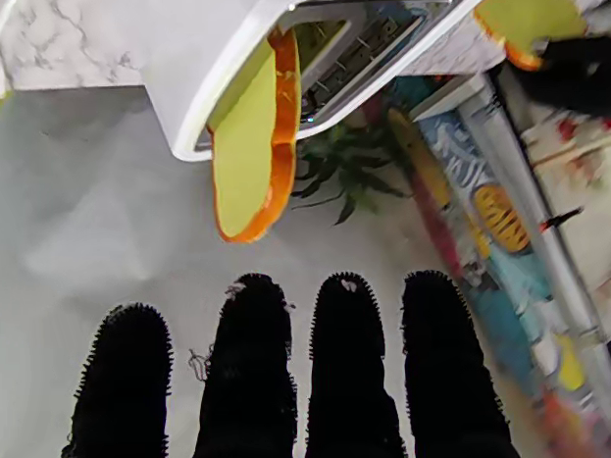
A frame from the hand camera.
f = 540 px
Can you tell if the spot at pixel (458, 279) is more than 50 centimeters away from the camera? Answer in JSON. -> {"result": true}
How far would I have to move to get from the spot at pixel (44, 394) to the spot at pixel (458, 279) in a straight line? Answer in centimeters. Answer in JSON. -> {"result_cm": 81.8}
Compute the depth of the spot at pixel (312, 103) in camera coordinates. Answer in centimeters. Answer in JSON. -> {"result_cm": 34.6}
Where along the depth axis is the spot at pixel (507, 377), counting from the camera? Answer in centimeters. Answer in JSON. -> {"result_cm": 113.3}
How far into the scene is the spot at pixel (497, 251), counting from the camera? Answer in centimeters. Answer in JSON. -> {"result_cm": 125.6}
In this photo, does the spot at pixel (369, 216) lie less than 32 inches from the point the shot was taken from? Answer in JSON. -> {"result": false}
